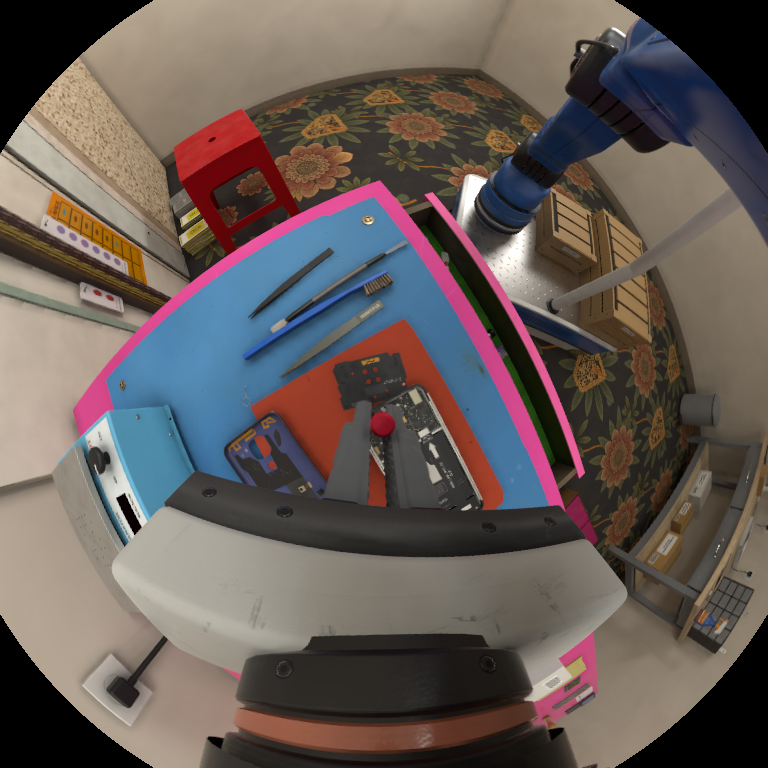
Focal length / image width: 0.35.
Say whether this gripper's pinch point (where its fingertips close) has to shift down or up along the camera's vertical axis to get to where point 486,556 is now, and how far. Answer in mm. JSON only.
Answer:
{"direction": "down", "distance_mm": 18}

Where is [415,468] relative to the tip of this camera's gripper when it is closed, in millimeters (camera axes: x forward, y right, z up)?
(-89, 19, -12)

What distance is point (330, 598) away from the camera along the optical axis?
0.133 ft

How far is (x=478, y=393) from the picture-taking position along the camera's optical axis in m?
0.28

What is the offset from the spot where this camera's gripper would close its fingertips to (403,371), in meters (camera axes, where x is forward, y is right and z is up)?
(0.060, 0.025, 0.038)

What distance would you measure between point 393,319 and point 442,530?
0.23 m

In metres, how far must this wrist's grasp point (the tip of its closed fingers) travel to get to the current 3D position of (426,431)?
0.07

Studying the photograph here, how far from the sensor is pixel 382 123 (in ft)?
3.54

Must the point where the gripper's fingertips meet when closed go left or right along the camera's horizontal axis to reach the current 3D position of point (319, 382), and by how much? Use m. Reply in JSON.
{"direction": "left", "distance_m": 0.059}

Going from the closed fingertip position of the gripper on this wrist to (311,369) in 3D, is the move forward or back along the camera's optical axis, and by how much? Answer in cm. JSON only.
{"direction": "forward", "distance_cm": 6.0}

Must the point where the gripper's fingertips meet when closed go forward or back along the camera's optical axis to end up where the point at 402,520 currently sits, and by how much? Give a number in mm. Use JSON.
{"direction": "back", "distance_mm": 138}

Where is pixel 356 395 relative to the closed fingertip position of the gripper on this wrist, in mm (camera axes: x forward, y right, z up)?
(56, -22, 15)

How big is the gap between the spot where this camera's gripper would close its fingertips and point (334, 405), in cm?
7.1

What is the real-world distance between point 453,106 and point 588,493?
263.0 cm

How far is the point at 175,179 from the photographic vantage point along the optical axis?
0.98 m

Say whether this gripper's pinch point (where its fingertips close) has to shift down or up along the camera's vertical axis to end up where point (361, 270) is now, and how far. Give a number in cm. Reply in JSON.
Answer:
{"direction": "up", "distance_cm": 14.6}

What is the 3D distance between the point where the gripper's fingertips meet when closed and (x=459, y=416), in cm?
10.6

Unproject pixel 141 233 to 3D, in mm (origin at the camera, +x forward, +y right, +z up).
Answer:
(617, -931, 578)

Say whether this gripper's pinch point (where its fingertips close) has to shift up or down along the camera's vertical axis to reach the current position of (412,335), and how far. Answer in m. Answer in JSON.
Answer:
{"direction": "up", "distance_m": 0.075}

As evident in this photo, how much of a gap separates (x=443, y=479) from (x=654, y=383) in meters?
1.99
